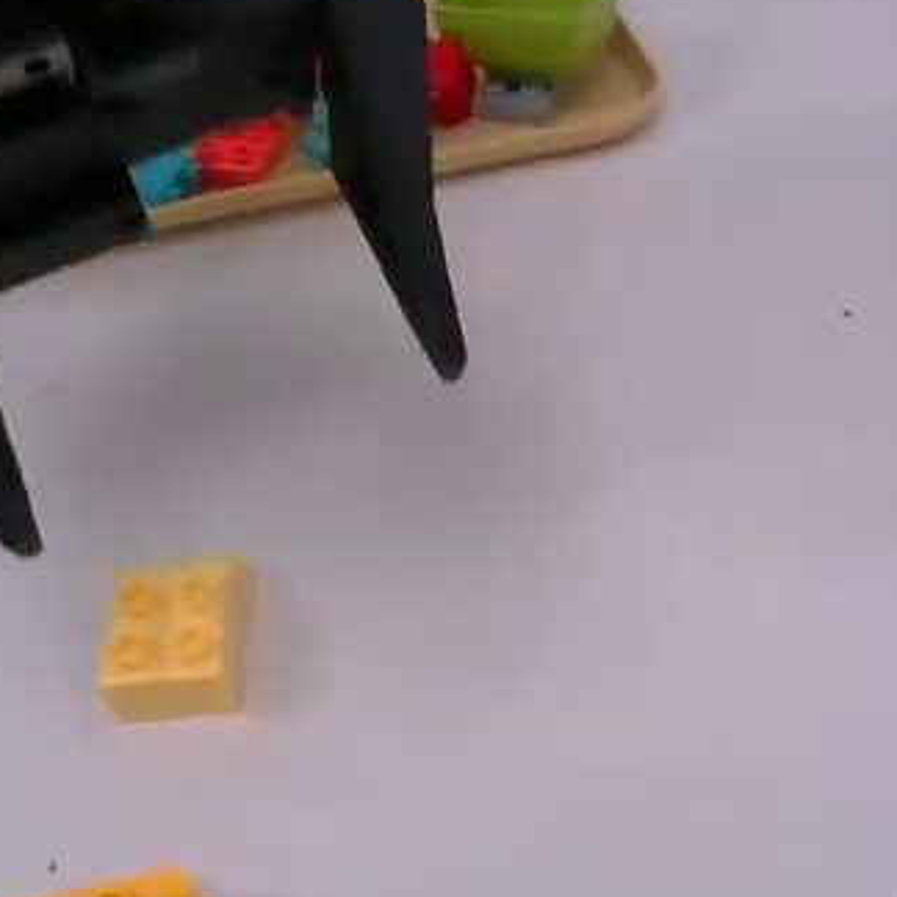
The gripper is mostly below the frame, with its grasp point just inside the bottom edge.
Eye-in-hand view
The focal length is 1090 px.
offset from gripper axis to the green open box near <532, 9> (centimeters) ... 6.1 to the right / 4.4 up
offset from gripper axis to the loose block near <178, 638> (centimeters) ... 5.3 to the left / 8.7 down
